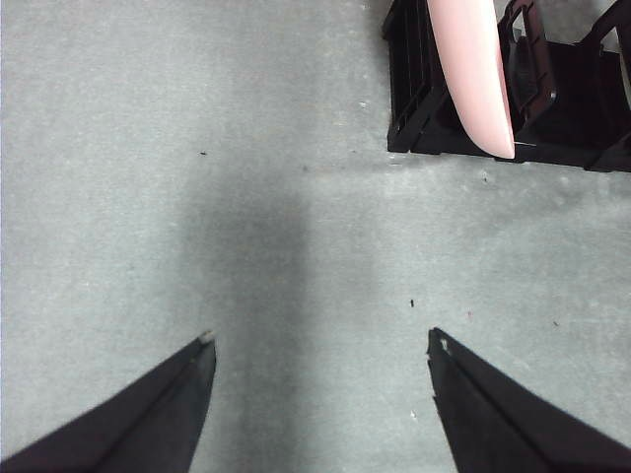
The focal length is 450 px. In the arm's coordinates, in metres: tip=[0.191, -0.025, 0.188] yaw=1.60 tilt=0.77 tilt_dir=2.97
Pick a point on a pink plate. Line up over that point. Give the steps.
Pink plate: at (472, 68)
Spot straight below the gripper: (274, 388)
Error right in the picture ≈ 0.080 m
Error up in the picture ≈ 0.141 m
Picture right, in the arm's axes = (cos(yaw), sin(yaw)) = (cos(1.60), sin(1.60)) = (-0.029, 1.000)
Picture up, in the arm's axes = (-sin(yaw), cos(yaw)) = (-1.000, -0.029)
Move = error right × picture right + error up × picture up = 0.080 × (-0.029, 1.000) + 0.141 × (-1.000, -0.029) = (-0.143, 0.076) m
Target = tip + move = (0.191, -0.025) + (-0.143, 0.076) = (0.048, 0.051) m
Distance to move = √((-0.143)² + 0.076²) = 0.162 m
Already lined up (within 0.02 m)? 0.162 ≥ 0.02, so no
